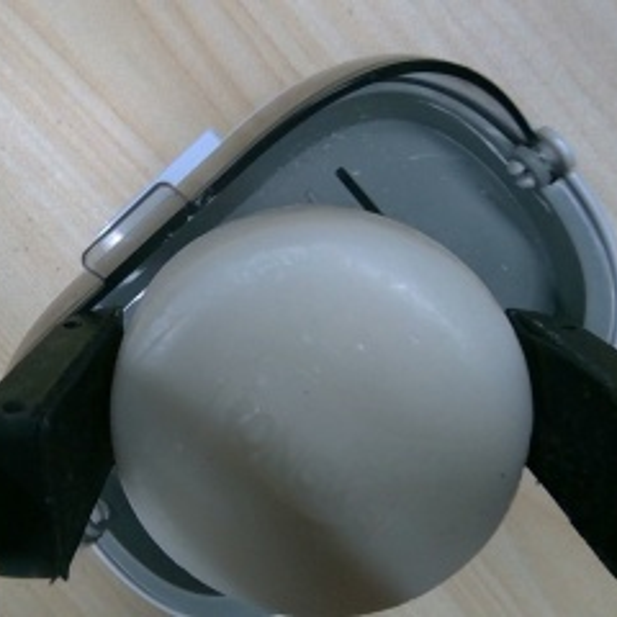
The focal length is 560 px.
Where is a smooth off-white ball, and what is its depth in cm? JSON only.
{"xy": [320, 407], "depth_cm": 7.2}
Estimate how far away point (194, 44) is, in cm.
15.3
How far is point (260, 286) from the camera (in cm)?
7.3
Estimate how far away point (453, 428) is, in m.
0.073
